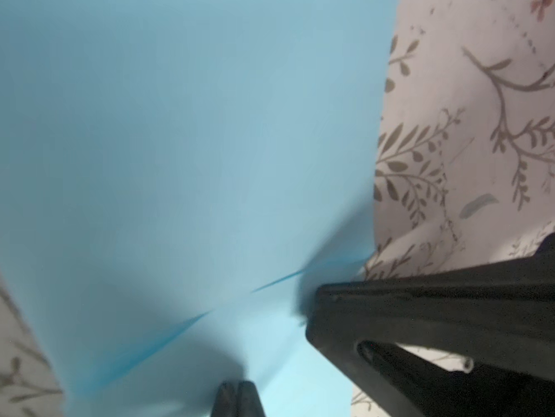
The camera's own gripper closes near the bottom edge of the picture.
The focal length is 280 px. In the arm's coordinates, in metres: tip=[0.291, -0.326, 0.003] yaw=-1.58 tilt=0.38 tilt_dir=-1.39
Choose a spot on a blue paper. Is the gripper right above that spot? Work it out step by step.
Blue paper: at (150, 131)
Spot straight below the gripper: (233, 390)
Offset right in the picture ≈ -0.018 m
Offset up in the picture ≈ 0.079 m
Picture right, in the arm's axes = (cos(yaw), sin(yaw)) = (cos(-1.58), sin(-1.58)) = (-0.009, -1.000)
Picture up, in the arm's axes = (-sin(yaw), cos(yaw)) = (1.000, -0.009)
Move = offset right × picture right + offset up × picture up = -0.018 × (-0.009, -1.000) + 0.079 × (1.000, -0.009) = (0.079, 0.017) m
New position = tip + move = (0.291, -0.326) + (0.079, 0.017) = (0.370, -0.309) m
Length of the move = √(0.079² + 0.017²) = 0.081 m
Lined up (within 0.02 m)? 0.081 ≥ 0.02, so no
